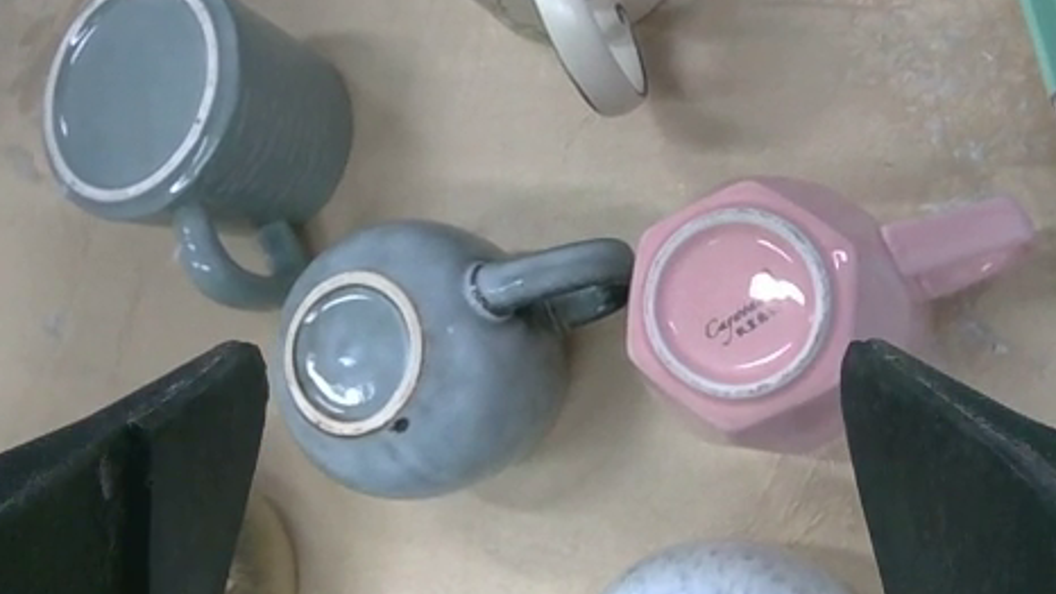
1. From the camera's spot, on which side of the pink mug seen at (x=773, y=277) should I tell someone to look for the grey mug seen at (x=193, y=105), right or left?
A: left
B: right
A
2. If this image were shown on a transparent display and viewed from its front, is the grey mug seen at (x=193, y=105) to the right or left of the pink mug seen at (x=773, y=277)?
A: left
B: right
A
